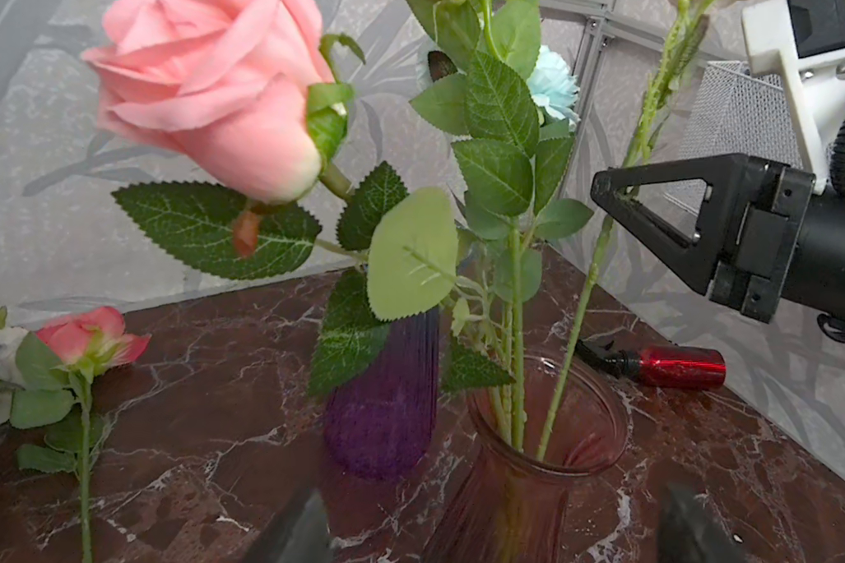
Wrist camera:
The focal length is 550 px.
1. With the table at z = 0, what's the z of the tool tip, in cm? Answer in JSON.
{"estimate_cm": 35.9}
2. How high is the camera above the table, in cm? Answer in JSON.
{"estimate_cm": 44.3}
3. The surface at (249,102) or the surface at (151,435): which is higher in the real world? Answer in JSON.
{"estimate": "surface at (249,102)"}
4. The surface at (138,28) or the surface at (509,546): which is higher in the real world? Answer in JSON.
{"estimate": "surface at (138,28)"}
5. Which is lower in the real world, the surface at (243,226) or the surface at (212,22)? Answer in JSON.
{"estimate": "surface at (243,226)"}
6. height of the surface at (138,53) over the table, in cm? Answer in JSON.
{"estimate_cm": 40.0}
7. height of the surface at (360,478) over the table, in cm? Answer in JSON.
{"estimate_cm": 0.0}
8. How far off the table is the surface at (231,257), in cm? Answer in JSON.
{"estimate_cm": 33.8}
